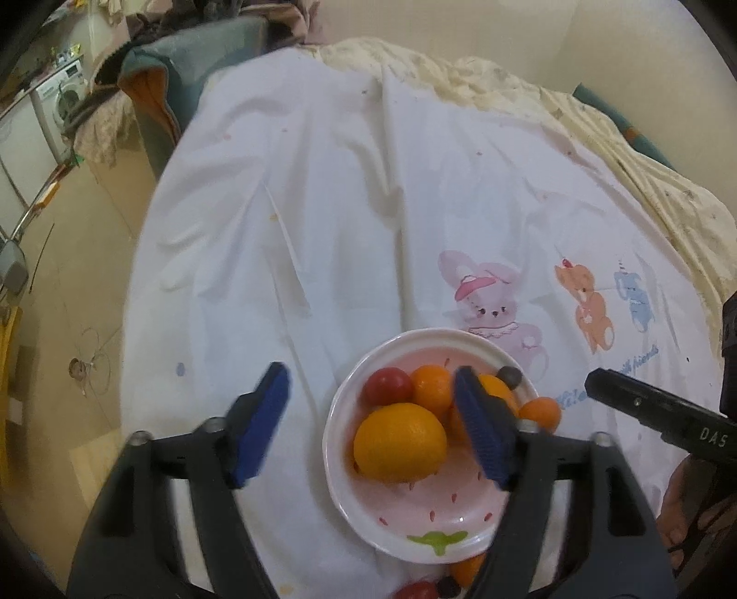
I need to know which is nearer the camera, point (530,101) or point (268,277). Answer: point (268,277)
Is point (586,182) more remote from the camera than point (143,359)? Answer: Yes
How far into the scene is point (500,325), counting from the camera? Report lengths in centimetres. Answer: 26.6
